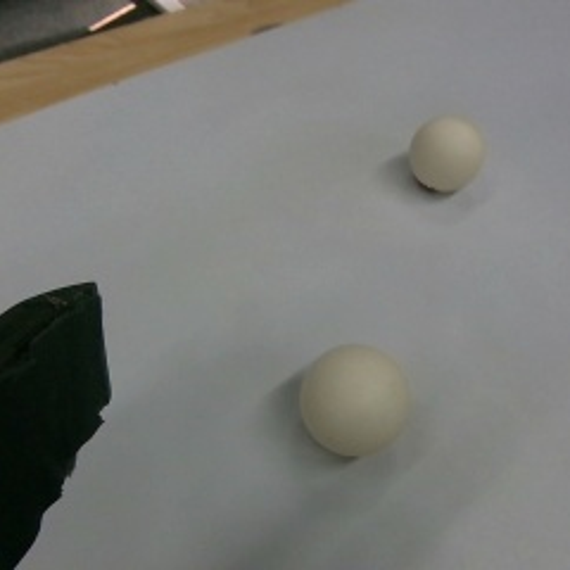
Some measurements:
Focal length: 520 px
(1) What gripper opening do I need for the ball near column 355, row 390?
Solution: 3.8 centimeters.
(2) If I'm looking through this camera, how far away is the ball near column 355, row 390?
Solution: 17.4 centimeters.
